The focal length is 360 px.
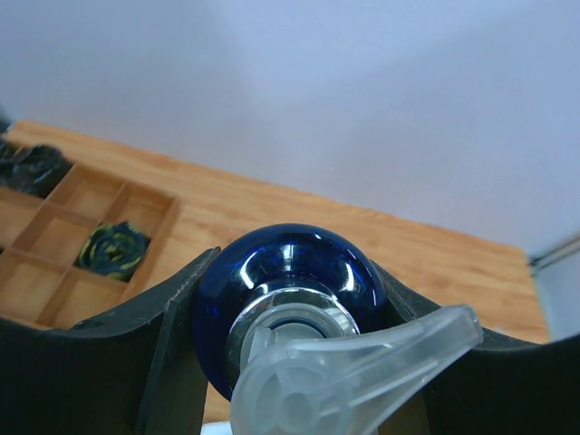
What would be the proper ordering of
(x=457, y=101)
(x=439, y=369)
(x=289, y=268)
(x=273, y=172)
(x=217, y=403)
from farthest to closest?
1. (x=273, y=172)
2. (x=457, y=101)
3. (x=217, y=403)
4. (x=289, y=268)
5. (x=439, y=369)

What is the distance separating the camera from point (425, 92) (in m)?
0.526

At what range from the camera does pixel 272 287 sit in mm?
95

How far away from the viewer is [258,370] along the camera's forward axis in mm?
71

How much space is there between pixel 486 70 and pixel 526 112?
113 millimetres

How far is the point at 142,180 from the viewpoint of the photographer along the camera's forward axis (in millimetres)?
646

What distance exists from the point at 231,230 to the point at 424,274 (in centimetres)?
39.4

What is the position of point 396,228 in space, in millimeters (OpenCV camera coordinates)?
(216, 17, 757)

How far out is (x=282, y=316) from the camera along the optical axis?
3.44 inches

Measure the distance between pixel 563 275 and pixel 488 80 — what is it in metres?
0.555

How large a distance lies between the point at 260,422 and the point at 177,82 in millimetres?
573

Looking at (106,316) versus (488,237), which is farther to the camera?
(488,237)

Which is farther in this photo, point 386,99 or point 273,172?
point 273,172

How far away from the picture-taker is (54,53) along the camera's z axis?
0.524 metres

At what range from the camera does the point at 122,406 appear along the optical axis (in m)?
0.065

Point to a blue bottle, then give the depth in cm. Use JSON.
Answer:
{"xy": [290, 267], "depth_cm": 10.3}

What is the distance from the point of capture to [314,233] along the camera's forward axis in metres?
0.108

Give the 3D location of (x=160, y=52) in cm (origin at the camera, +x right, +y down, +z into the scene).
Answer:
(-19.5, -24.4, 50.8)
